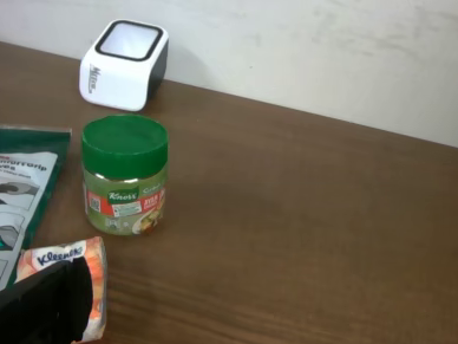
Operator: With the camera turning leftward, would whatever is at the centre of the current view leave the shot later or earlier than the jar?
Robot: Earlier.
Operator: From the camera's point of view, which way should the gripper move to reach the jar, right or left?
Robot: Left.
